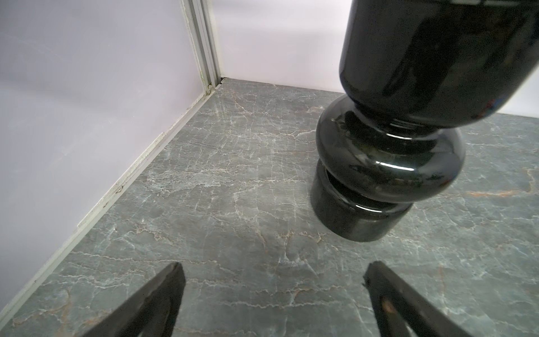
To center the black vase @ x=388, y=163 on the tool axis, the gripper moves 0.078 metres to the right and 0.032 metres up.
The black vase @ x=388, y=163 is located 0.099 metres from the end effector's fingertips.
